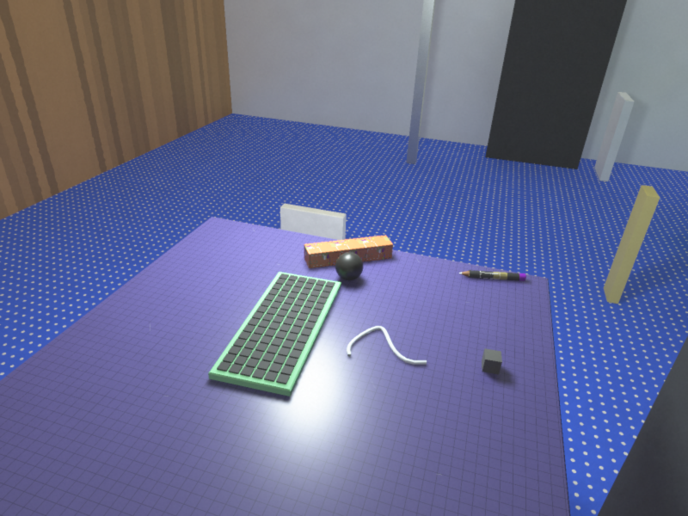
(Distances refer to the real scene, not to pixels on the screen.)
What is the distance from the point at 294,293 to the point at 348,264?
12.3 centimetres

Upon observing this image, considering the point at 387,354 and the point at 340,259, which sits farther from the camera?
the point at 340,259

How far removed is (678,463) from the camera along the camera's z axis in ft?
3.131

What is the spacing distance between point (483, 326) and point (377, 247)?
28.7 cm

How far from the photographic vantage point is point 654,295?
230.5 cm

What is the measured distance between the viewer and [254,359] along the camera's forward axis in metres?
0.760

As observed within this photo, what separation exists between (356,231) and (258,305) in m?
1.890

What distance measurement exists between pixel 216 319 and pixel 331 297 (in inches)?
8.32

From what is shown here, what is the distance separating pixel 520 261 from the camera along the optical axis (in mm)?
2529

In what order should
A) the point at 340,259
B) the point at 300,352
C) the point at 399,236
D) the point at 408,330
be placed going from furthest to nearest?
the point at 399,236 → the point at 340,259 → the point at 408,330 → the point at 300,352

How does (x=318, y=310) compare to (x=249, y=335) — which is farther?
(x=318, y=310)

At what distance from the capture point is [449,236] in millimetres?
2747

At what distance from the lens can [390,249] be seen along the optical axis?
1067 millimetres

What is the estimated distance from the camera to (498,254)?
8.498 ft

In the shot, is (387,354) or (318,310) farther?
(318,310)

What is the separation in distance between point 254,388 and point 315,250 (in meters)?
0.369

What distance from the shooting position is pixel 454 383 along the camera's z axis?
0.757 metres

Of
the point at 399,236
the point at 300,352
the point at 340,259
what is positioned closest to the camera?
the point at 300,352

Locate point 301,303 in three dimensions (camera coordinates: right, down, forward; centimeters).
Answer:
(-7.8, 8.2, 89.3)

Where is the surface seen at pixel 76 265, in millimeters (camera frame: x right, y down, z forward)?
(-1271, 35, 2334)

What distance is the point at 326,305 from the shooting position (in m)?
0.895

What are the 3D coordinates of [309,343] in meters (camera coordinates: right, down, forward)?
(-0.057, 0.140, 0.802)

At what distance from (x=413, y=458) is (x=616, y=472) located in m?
1.161
